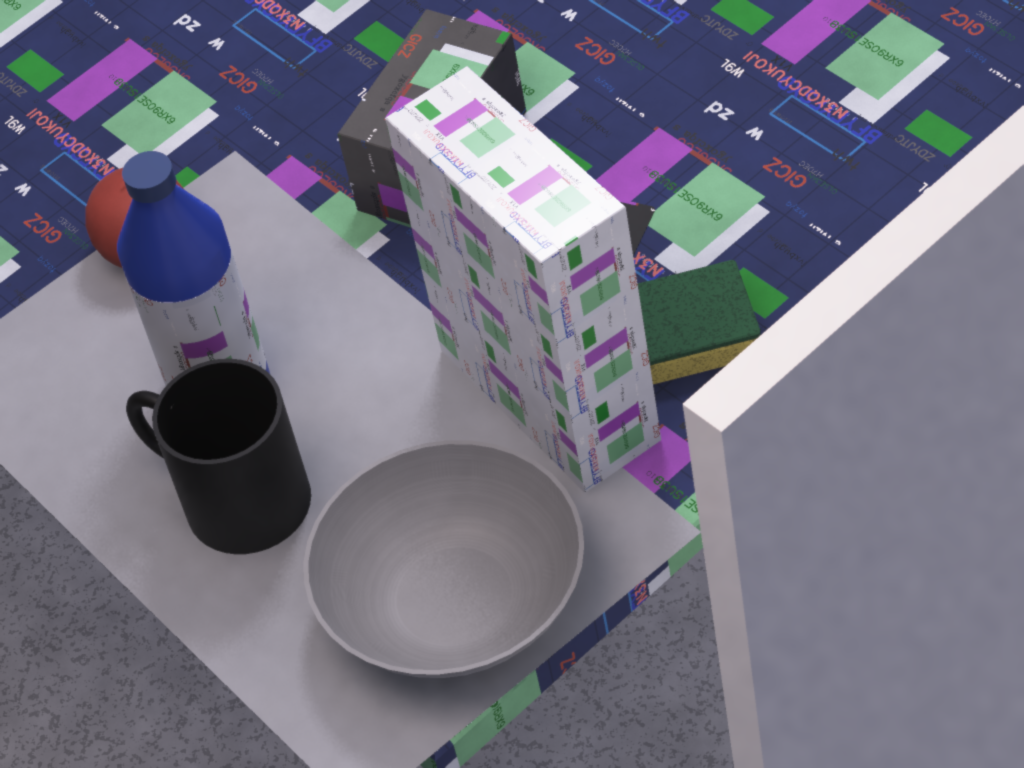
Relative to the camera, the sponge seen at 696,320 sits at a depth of 6.1 feet.
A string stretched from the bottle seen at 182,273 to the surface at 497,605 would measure 0.9 feet.
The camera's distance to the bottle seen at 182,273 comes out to 5.8 feet.
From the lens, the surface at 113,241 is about 6.3 feet away.
